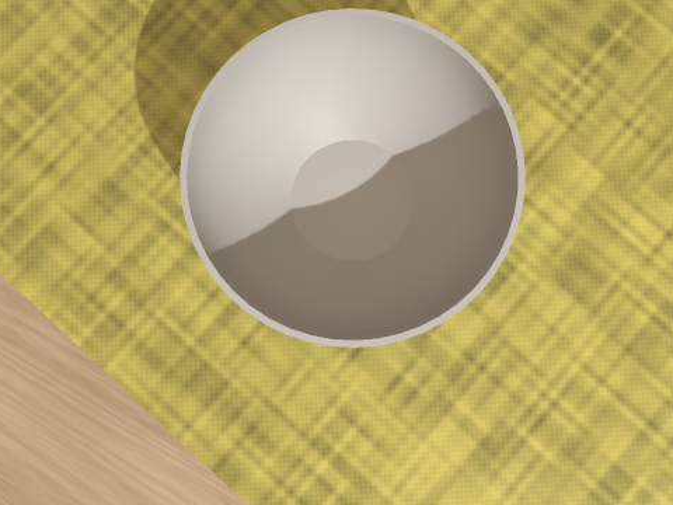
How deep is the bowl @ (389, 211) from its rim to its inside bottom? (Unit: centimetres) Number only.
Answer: 5
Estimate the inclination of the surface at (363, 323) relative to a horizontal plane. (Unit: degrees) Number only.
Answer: 62
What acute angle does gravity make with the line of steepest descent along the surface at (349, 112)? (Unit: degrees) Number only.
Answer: 51
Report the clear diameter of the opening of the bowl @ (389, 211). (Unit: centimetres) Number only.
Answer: 12
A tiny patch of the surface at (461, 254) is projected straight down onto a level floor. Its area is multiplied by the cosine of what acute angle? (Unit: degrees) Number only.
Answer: 55
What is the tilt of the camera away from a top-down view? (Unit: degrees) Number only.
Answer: 7
